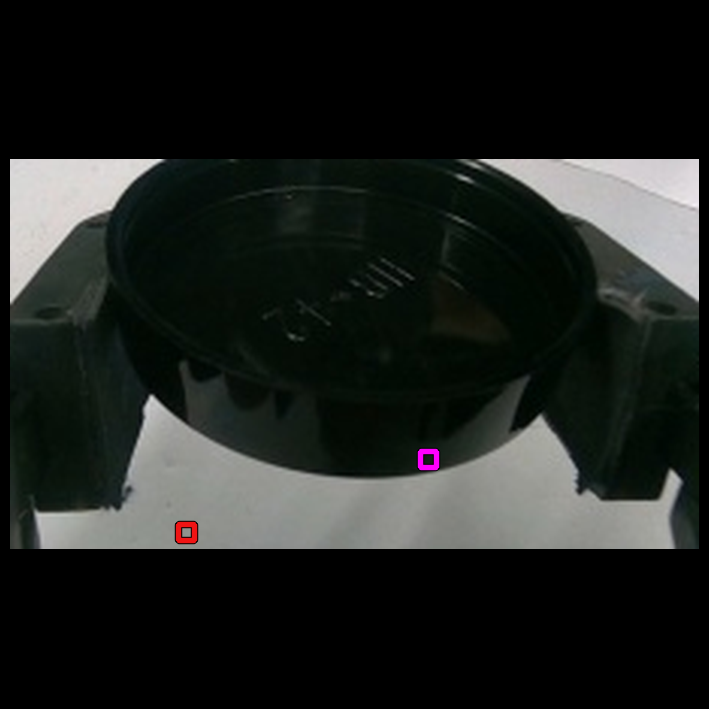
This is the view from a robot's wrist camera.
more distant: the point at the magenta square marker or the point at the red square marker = The point at the red square marker.
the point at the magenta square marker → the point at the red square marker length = 8.1 centimeters.
